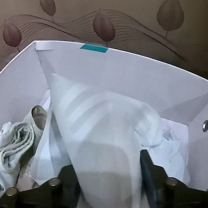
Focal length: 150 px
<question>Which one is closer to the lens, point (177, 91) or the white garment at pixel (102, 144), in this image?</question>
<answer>white garment at pixel (102, 144)</answer>
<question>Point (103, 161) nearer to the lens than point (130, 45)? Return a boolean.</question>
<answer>true</answer>
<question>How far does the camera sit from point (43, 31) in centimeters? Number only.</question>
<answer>37.8</answer>
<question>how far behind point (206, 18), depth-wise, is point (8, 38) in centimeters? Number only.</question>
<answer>16.5</answer>
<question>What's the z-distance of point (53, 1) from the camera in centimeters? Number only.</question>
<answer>28.6</answer>
